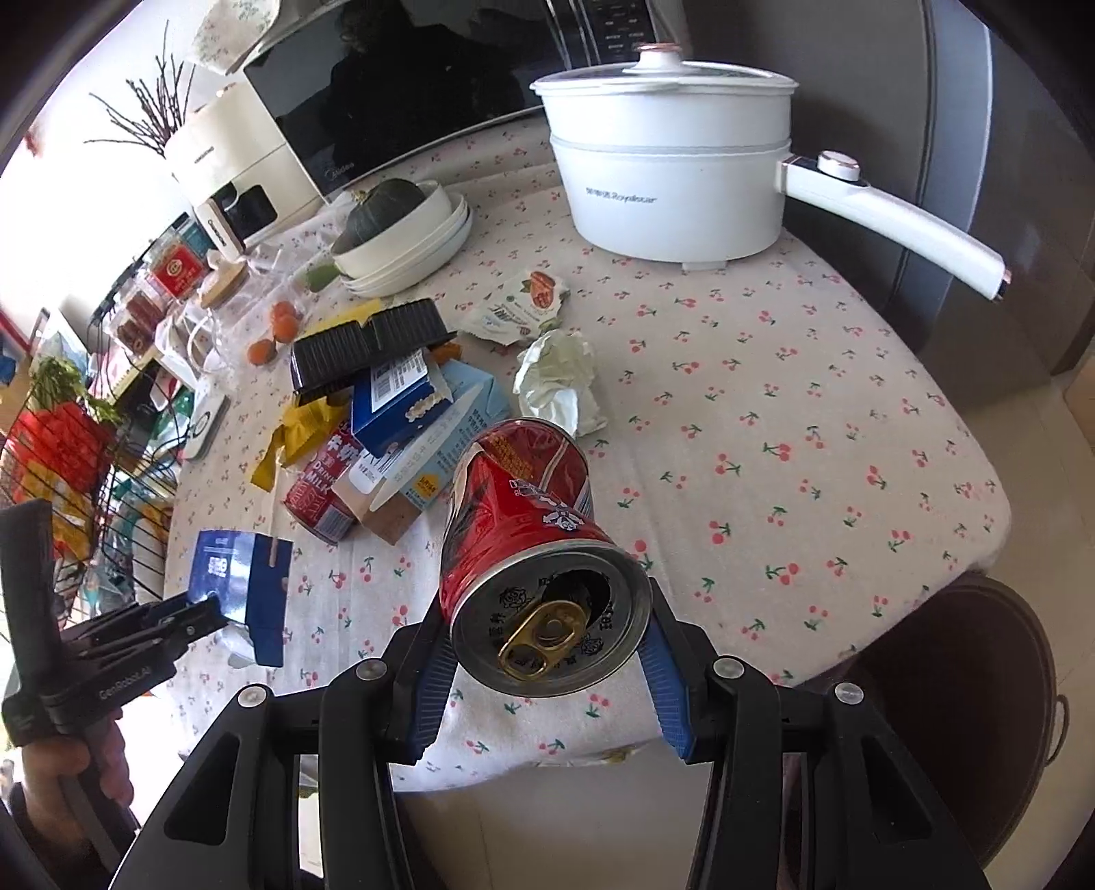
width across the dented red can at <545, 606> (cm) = 4.2
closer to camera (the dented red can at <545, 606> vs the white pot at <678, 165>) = dented red can
